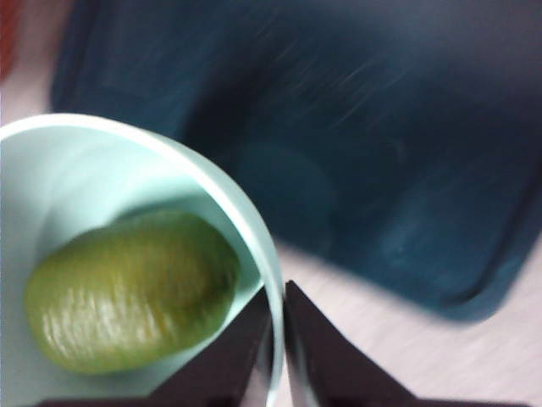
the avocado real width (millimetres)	46
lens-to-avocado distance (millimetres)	110
